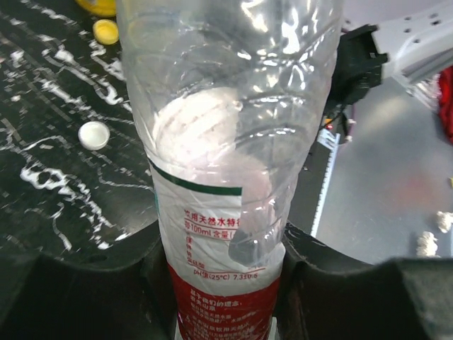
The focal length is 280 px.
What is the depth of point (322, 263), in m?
0.071
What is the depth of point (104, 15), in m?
0.378
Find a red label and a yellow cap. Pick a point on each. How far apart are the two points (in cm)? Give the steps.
Red label: at (208, 316), depth ≈ 8.4 cm
Yellow cap: at (104, 28), depth ≈ 36.8 cm
Offset in the image plane ≈ 28.7 cm
Depth offset = 36.8 - 8.4 = 28.4 cm
Total distance = √(offset in the image plane² + depth offset²) = √(28.7² + 28.4²) = 40.4 cm
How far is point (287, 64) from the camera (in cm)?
5.9
